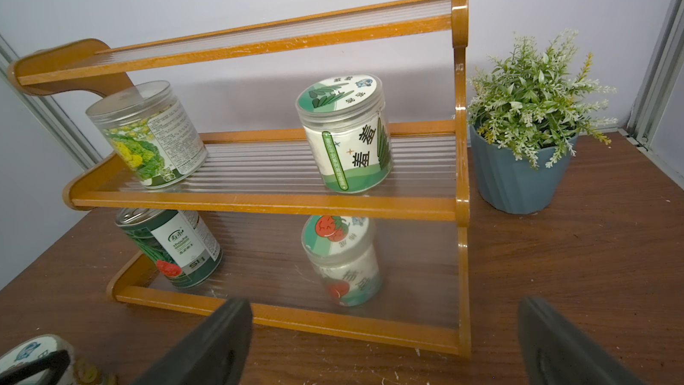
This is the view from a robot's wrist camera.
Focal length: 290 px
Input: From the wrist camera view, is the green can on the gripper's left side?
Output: Yes.
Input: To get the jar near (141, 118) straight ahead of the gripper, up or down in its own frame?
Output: Down.
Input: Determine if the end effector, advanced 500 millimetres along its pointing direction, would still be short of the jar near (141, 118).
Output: No.
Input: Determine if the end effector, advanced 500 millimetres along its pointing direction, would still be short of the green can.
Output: No.
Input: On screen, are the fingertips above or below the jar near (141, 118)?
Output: Below.
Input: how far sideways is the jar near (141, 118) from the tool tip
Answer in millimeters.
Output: Left 260 millimetres.
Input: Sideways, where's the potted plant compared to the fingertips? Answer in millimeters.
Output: Right 177 millimetres.
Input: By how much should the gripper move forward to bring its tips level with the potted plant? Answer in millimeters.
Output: Roughly 254 millimetres.
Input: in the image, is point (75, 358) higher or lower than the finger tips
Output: Lower.
